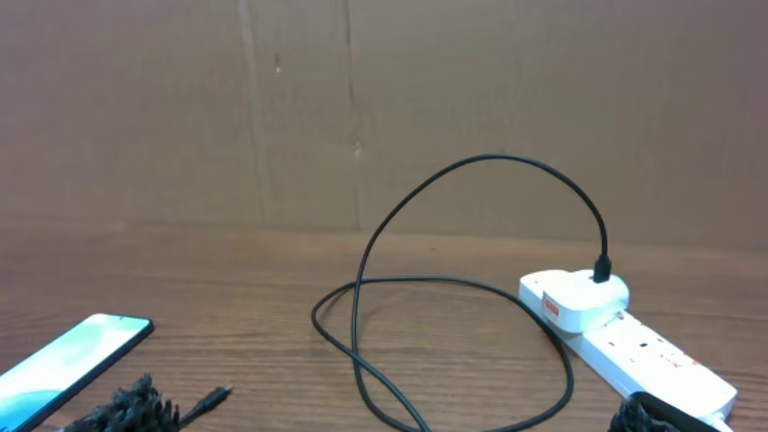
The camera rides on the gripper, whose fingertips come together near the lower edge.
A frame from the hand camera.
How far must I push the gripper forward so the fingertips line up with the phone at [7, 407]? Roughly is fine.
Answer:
191 millimeters in the pointing direction.
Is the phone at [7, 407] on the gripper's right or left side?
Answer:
Left, as far as I can tell.
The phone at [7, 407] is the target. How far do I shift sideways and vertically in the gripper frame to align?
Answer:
It's 306 millimeters to the left and 184 millimeters down.
